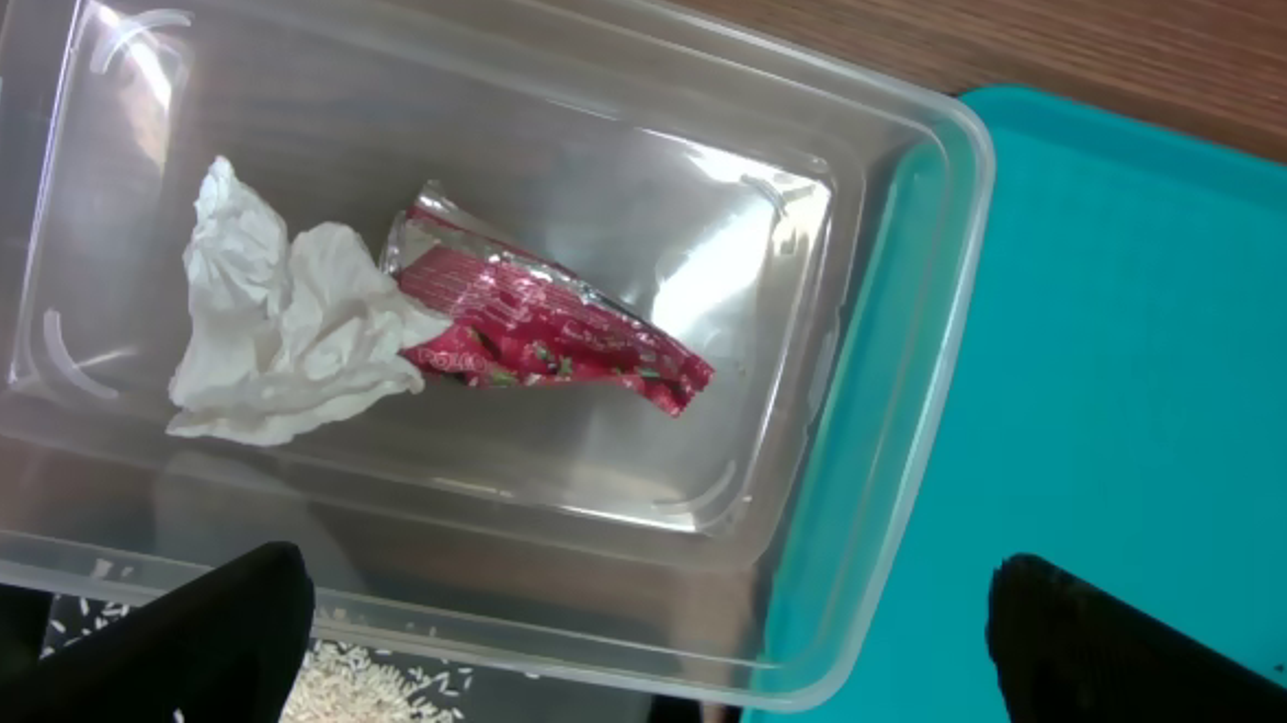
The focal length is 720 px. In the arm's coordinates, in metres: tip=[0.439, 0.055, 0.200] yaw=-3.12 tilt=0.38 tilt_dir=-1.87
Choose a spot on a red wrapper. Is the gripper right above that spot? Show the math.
Red wrapper: at (542, 331)
Where the gripper would land: (592, 378)
Gap right in the picture ≈ -0.018 m
Gap up in the picture ≈ 0.017 m
Picture right, in the arm's axes = (cos(yaw), sin(yaw)) = (cos(-3.12), sin(-3.12)) = (-1.000, -0.022)
Picture up, in the arm's axes = (-sin(yaw), cos(yaw)) = (0.022, -1.000)
Move = gap right × picture right + gap up × picture up = -0.018 × (-1.000, -0.022) + 0.017 × (0.022, -1.000) = (0.018, -0.017) m
New position = tip + move = (0.439, 0.055) + (0.018, -0.017) = (0.457, 0.038) m
Distance to move = √(0.018² + (-0.017)²) = 0.025 m
Lined up (within 0.02 m)? 0.025 ≥ 0.02, so no
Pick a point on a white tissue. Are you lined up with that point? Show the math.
White tissue: at (308, 320)
Where the gripper would land: (592, 378)
Gap right in the picture ≈ -0.096 m
Gap up in the picture ≈ 0.023 m
Picture right, in the arm's axes = (cos(yaw), sin(yaw)) = (cos(-3.12), sin(-3.12)) = (-1.000, -0.022)
Picture up, in the arm's axes = (-sin(yaw), cos(yaw)) = (0.022, -1.000)
Move = gap right × picture right + gap up × picture up = -0.096 × (-1.000, -0.022) + 0.023 × (0.022, -1.000) = (0.097, -0.021) m
New position = tip + move = (0.439, 0.055) + (0.097, -0.021) = (0.536, 0.034) m
Distance to move = √(0.097² + (-0.021)²) = 0.099 m
Lined up (within 0.02 m)? 0.099 ≥ 0.02, so no
